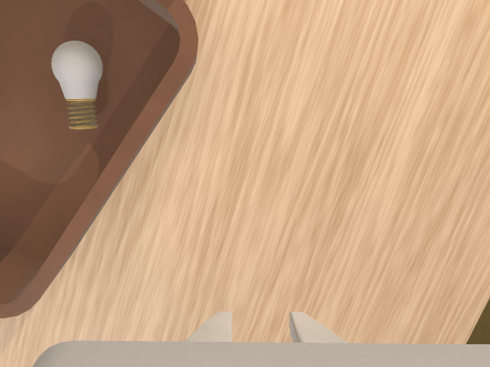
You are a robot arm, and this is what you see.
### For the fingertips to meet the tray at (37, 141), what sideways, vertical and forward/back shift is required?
Left by 108 mm, up by 40 mm and forward by 97 mm

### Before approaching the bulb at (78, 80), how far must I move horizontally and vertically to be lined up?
Left by 78 mm and up by 70 mm

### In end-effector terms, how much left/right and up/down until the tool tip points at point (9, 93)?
Left by 119 mm and up by 64 mm

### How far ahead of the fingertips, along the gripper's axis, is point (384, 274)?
Approximately 115 mm

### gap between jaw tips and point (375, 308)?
Approximately 156 mm

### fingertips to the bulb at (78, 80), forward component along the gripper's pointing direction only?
Approximately 80 mm

